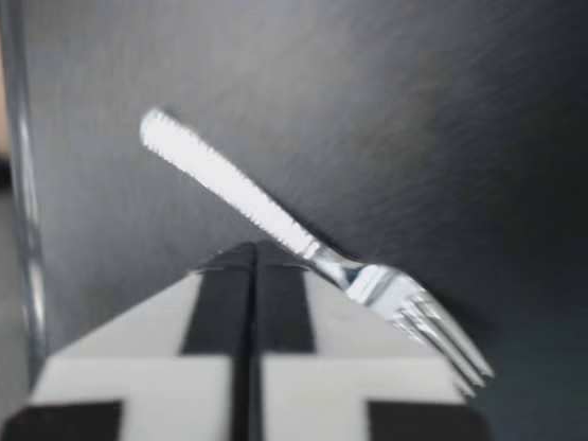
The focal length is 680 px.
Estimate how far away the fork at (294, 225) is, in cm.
29.9
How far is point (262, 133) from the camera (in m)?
0.292
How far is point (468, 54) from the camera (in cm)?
25.0
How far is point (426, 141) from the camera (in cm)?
26.2
